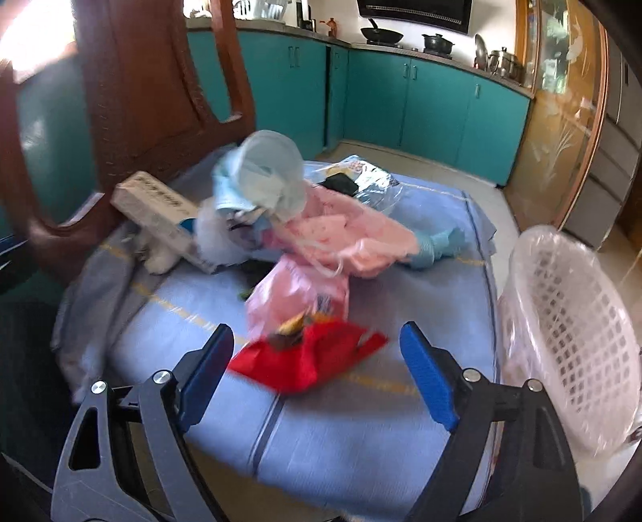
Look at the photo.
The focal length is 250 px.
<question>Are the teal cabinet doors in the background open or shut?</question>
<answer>Shut</answer>
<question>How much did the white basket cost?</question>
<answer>The photo doesn't show what the basket cost, so I can't tell.</answer>
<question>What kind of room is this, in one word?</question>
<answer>Kitchen</answer>
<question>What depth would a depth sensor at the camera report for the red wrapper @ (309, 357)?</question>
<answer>126 mm</answer>
